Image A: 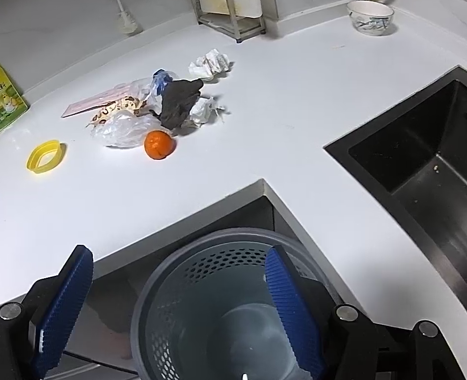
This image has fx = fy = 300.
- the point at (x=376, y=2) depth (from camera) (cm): 61.6
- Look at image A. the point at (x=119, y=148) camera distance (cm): 46.9
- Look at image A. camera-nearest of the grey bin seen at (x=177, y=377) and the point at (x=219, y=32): grey bin seen at (x=177, y=377)
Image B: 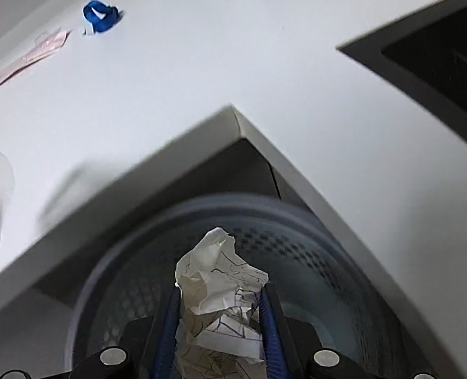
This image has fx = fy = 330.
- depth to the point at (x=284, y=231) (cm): 25.4
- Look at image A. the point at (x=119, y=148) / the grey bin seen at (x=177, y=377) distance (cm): 37.3
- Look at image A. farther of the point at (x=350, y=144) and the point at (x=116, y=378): point at (x=116, y=378)
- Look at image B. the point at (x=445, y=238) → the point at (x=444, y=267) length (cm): 1.5
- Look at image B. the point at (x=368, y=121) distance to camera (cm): 19.0
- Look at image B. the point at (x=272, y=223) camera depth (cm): 25.6
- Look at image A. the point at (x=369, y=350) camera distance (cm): 6.8
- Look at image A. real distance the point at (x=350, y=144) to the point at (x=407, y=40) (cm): 41.8
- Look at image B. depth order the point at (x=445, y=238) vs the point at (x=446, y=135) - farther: point at (x=446, y=135)
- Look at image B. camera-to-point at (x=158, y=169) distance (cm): 23.7
